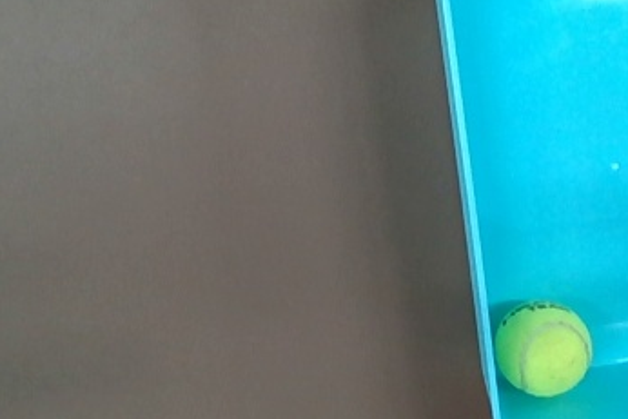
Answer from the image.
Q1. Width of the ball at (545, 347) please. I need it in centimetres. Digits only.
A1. 6.6

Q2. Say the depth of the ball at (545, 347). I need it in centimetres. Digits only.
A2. 47.1

